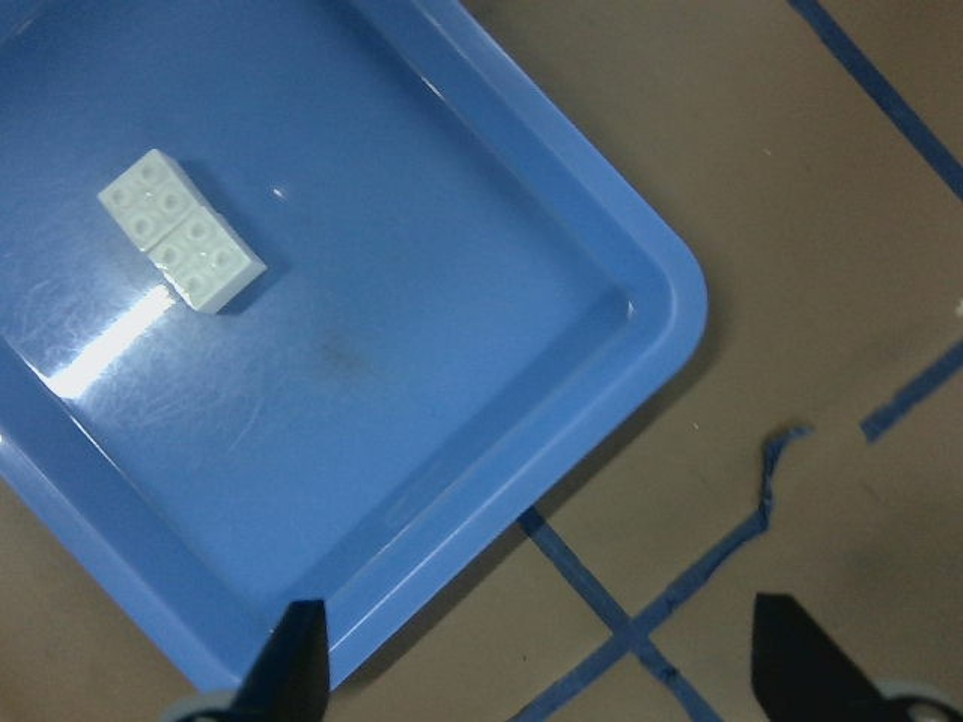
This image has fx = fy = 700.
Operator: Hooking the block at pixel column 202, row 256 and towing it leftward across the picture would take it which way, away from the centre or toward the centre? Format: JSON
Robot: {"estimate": "away from the centre"}
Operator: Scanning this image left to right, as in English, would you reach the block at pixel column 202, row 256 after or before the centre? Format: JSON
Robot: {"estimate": "before"}
